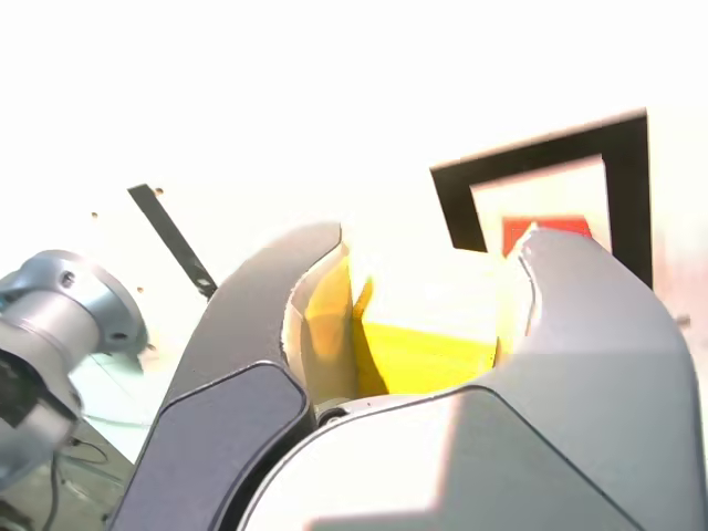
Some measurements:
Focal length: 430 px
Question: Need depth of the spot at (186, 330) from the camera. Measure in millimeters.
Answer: 354 mm

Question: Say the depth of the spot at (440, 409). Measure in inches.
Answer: 2.4 in

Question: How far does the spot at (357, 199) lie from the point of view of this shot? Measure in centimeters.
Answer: 24.5 cm

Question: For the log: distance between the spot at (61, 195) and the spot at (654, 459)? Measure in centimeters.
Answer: 35.1 cm

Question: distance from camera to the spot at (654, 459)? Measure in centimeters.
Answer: 5.3 cm

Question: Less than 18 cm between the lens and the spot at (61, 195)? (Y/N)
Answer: N

